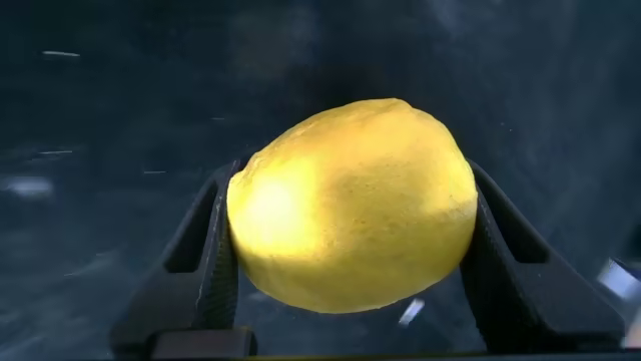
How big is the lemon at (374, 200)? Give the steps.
True size ≈ 6.8 cm
Endpoints: (237, 255), (467, 163)
Size in the image = sqrt((467 - 237)^2 + (255 - 163)^2) = 248 px
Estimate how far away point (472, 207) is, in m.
0.087
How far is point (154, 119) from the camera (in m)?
0.132
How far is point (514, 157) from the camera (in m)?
0.228
